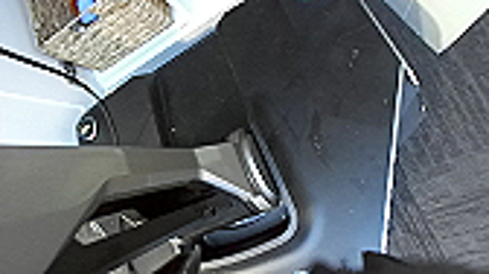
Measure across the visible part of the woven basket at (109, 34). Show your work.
Physical size ≈ 31.1 cm
Opposite edges: (39, 34), (152, 34)
Size in pixels = 152 - 39 = 113 px
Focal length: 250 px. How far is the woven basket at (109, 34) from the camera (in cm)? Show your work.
Depth = focal length × physical size / size in pixels = 250 × 31.1 / 113 = 68.8 cm
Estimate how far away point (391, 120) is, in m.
0.354
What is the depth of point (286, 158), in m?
0.401
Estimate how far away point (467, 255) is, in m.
0.541
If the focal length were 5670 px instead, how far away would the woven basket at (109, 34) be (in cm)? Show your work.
Depth = focal length × physical size / size in pixels = 5670 × 31.1 / 113 = 1560.5 cm
